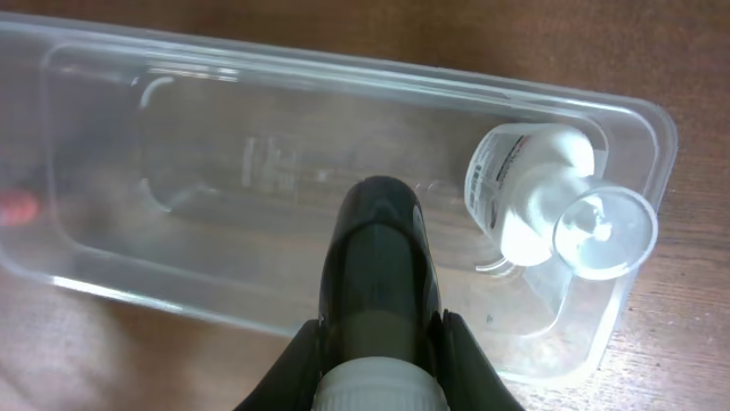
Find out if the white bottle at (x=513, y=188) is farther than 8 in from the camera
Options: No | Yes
No
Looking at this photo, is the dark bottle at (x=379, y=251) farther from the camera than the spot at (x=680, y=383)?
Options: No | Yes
No
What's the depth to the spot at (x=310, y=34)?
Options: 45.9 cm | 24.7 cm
24.7 cm
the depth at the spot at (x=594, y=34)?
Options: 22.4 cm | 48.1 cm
22.4 cm
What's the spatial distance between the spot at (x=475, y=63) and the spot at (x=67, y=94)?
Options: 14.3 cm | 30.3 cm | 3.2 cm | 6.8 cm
30.3 cm
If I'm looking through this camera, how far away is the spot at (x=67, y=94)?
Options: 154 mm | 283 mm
283 mm
